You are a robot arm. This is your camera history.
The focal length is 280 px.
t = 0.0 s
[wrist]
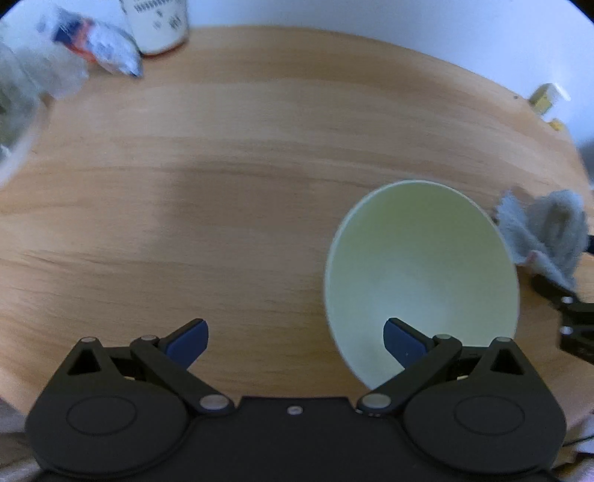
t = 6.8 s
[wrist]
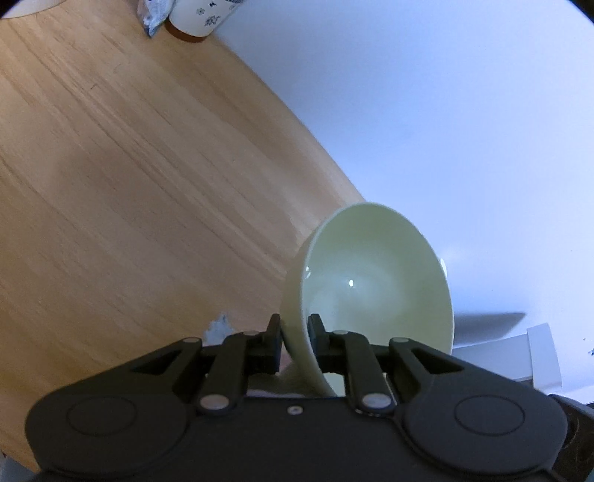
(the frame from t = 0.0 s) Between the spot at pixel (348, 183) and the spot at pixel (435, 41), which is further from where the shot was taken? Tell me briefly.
The spot at pixel (435, 41), by depth.
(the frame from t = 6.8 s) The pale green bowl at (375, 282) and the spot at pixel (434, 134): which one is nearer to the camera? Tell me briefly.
The pale green bowl at (375, 282), I think.
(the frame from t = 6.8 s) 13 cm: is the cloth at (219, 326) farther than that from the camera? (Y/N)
Y
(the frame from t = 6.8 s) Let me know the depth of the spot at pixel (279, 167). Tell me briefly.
It's roughly 35.2 cm from the lens.
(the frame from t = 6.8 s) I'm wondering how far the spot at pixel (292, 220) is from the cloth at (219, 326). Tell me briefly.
About 16.5 cm.
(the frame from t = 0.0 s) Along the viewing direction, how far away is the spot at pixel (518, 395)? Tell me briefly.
Looks like 4.8 cm.
